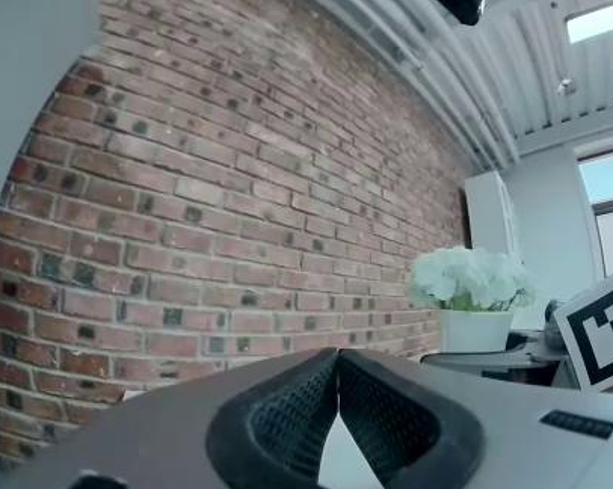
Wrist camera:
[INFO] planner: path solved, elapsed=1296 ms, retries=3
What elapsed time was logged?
The logged elapsed time was 1296 ms.

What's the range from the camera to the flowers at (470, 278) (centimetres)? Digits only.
15.0

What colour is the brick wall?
The brick wall is reddish-brown.

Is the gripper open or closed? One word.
Closed

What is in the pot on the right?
It holds a bunch of pale flowers with green leaves.

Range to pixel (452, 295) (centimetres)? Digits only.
16.1

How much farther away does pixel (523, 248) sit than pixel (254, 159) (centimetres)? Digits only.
118.5

